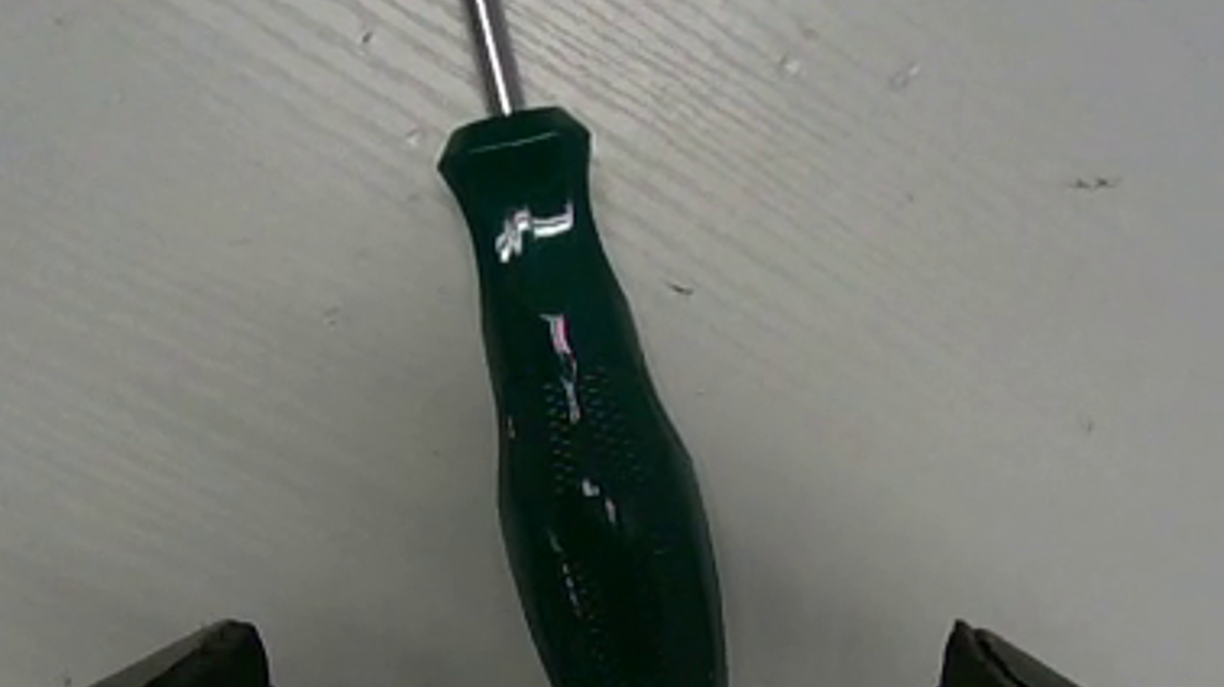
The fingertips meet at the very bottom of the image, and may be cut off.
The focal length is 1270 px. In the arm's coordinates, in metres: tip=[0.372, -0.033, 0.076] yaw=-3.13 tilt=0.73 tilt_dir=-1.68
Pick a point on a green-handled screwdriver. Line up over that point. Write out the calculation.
Green-handled screwdriver: at (607, 536)
Where the gripper would land: (585, 588)
Gap right in the picture ≈ 0.003 m
Gap up in the picture ≈ 0.008 m
Picture right, in the arm's axes = (cos(yaw), sin(yaw)) = (cos(-3.13), sin(-3.13)) = (-1.000, -0.012)
Picture up, in the arm's axes = (-sin(yaw), cos(yaw)) = (0.012, -1.000)
Move = gap right × picture right + gap up × picture up = 0.003 × (-1.000, -0.012) + 0.008 × (0.012, -1.000) = (-0.003, -0.008) m
Goal = tip + move = (0.372, -0.033) + (-0.003, -0.008) = (0.369, -0.041) m
Distance to move = √((-0.003)² + (-0.008)²) = 0.009 m
Lined up before moving (within 0.02 m)? 0.009 < 0.02, so yes
